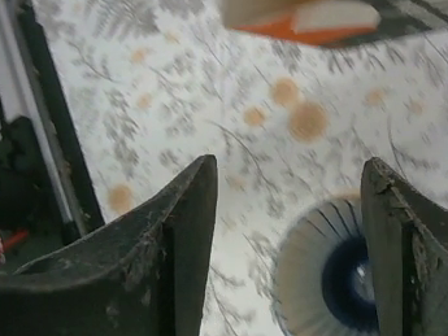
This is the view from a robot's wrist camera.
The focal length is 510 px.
**How far ahead of your fingertips is the dripper seen at [337, 295], counting only the way the gripper faces?
[1] 6 cm
[2] 4 cm**
[2] 4 cm

**Looking down from my wrist, is the dripper seen at [337, 295] off to my left?
[1] Yes
[2] No**
[2] No

